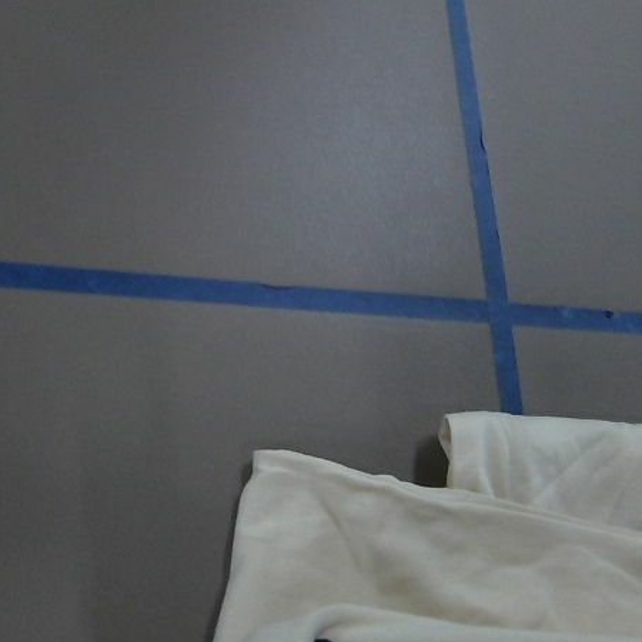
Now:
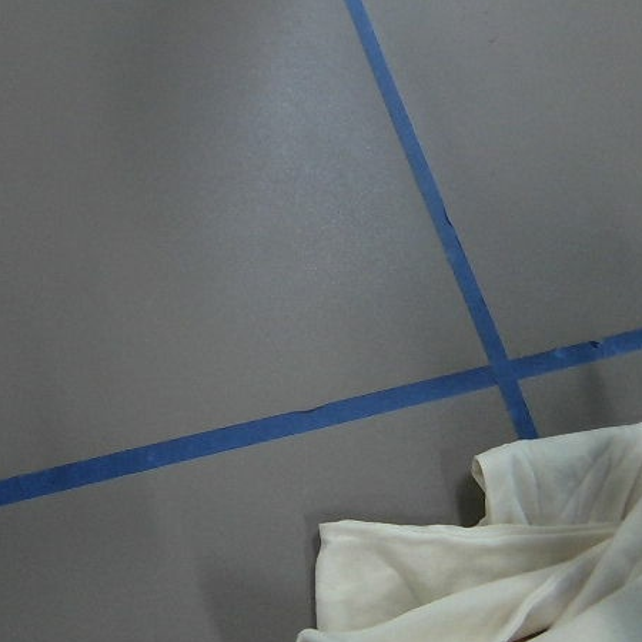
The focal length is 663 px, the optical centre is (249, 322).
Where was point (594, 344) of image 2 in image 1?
[607, 314]
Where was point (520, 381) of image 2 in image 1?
[514, 327]
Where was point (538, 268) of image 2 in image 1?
[567, 222]
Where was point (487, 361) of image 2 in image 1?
[484, 296]
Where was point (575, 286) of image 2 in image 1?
[603, 251]
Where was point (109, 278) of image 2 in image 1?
[103, 97]
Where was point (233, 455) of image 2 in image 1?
[179, 307]
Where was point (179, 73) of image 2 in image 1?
out of view
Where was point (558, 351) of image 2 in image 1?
[566, 310]
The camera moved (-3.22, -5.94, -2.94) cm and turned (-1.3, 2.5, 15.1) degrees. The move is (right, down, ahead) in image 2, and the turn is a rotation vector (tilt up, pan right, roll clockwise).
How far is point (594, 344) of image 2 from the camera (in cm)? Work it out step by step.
In image 1: (607, 314)
Lens distortion: small
Without the rotation = (607, 314) rotated by (1.3, -2.5, -15.1) degrees = (555, 212)
Disparity in y = 212 - 344 = -132 px
Pixels from centre = 212 - 322 = -110 px
Depth = (focal length * move down - pixels from centre * move ahead) / disparity = (663 * (-5.94) - (-110) * (-2.94)) / (-132) = (-3938.22 - 323.4) / (-132) = -4261.62 / (-132) = 32.3 cm
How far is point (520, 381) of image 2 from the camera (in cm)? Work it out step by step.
In image 1: (514, 327)
Lens distortion: small
Without the rotation = (514, 327) rotated by (1.3, -2.5, -15.1) degrees = (472, 248)
Disparity in y = 248 - 381 = -133 px
Pixels from centre = 248 - 322 = -74 px
Depth = (focal length * move down - pixels from centre * move ahead) / disparity = (663 * (-5.94) - (-74) * (-2.94)) / (-133) = (-3938.22 - 217.56) / (-133) = -4155.78 / (-133) = 31.2 cm
